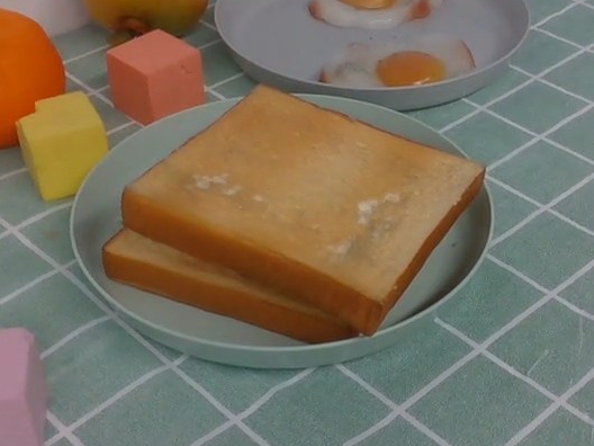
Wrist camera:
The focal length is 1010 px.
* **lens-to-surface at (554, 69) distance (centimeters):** 62.3
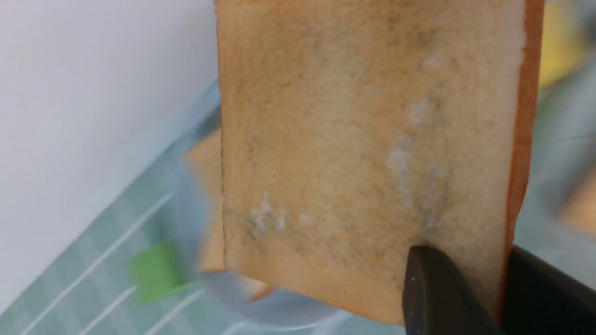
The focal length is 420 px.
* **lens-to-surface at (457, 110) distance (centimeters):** 10.7
